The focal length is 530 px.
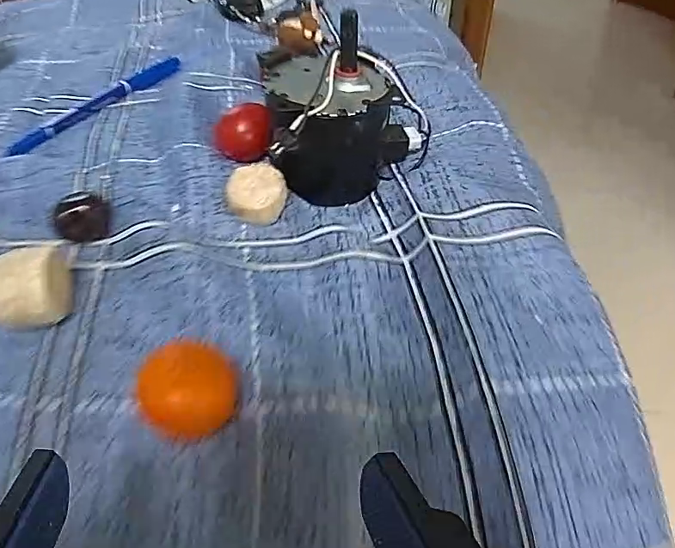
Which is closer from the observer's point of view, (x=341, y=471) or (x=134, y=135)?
(x=341, y=471)

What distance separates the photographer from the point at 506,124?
292 millimetres

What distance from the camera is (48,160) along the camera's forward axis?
0.845ft

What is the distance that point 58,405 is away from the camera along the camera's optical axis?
0.17 meters

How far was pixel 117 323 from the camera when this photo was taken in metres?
0.20

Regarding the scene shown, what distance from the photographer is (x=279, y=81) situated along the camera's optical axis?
0.757 ft

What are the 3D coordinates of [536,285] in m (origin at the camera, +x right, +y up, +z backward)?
(0.084, -0.003, -0.210)

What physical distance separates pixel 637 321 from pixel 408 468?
4.608 ft

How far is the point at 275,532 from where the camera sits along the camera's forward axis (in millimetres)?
146

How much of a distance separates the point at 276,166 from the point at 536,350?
0.14 metres

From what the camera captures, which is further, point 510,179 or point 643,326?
point 643,326

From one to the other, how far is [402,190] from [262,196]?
0.07m

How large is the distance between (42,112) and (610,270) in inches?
59.13

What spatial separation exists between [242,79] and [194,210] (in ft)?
0.45

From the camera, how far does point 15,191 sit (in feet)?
0.81

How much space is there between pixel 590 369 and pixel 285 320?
0.400 feet

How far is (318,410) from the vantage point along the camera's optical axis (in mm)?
176

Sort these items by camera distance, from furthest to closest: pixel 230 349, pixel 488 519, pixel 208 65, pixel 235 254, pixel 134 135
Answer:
pixel 208 65 > pixel 134 135 > pixel 235 254 > pixel 230 349 > pixel 488 519

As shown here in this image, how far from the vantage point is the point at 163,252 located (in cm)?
21.7

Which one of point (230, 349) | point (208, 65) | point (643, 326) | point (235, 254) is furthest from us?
point (643, 326)

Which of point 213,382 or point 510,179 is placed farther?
point 510,179

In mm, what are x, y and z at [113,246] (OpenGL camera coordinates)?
(-100, 13, -223)

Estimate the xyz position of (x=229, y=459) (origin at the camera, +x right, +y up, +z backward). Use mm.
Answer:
(-34, -60, -162)
